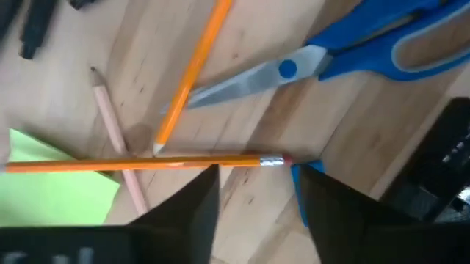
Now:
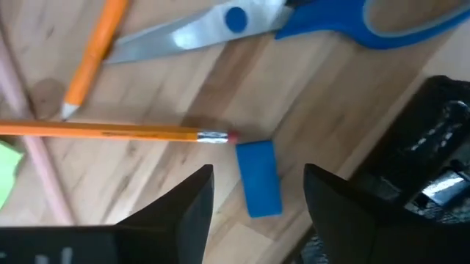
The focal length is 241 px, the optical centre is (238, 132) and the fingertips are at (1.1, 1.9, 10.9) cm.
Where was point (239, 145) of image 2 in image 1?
[294, 166]
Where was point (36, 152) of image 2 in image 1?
[130, 182]
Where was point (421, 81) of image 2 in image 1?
[446, 102]
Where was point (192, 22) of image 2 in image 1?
[252, 74]
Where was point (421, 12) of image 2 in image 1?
[439, 50]
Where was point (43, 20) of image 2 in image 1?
[137, 80]
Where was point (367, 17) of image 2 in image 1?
[395, 58]
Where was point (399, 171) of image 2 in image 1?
[435, 181]
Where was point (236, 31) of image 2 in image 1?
[287, 77]
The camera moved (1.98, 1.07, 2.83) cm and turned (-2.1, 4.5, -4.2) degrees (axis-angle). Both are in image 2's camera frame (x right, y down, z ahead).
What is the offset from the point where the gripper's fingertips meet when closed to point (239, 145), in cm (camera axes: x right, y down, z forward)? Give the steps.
In image 1: (294, 166)
Lens distortion: small
With the camera's turn undone = (294, 166) rotated by (2.1, -4.5, 4.2) degrees = (272, 160)
Disparity in x = 272 - 239 = 33 px
Pixels from centre = 272 - 238 = 34 px
Depth = (focal length · move right - pixels from centre · move ahead) / disparity = (241 · 1.98 - 34 · 2.83) / 33 = (477.18 - 96.22) / 33 = 380.96 / 33 = 11.5 cm
Right of the camera = (x - centre x) · depth / focal length = (239 - 238) · 11.5 / 241 = 0.0 cm
Down from the camera = (y - centre y) · depth / focal length = (145 - 132) · 11.5 / 241 = 0.6 cm
From the fingertips = (right, down, depth) - fingertips = (0.0, 0.6, 11.5) - (1.1, 1.9, 10.9) = (-1.1, -1.3, 0.6) cm
Between the fingers? maybe
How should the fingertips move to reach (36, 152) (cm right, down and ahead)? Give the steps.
In image 1: (130, 182)
Lens distortion: small
With the camera's turn undone = (130, 182) rotated by (2.1, -4.5, 4.2) degrees = (104, 166)
Disparity in x = 104 - 36 = 68 px
Pixels from centre = 104 - 238 = -134 px
Depth = (focal length · move right - pixels from centre · move ahead) / disparity = (241 · 1.98 - (-134) · 2.83) / 68 = (477.18 - (-379.22)) / 68 = 856.4 / 68 = 12.6 cm
Right of the camera = (x - centre x) · depth / focal length = (36 - 238) · 12.6 / 241 = -10.6 cm
Down from the camera = (y - centre y) · depth / focal length = (152 - 132) · 12.6 / 241 = 1.0 cm
From the fingertips = (right, down, depth) - fingertips = (-10.6, 1.0, 12.6) - (1.1, 1.9, 10.9) = (-11.7, -0.9, 1.7) cm
Between the fingers? no
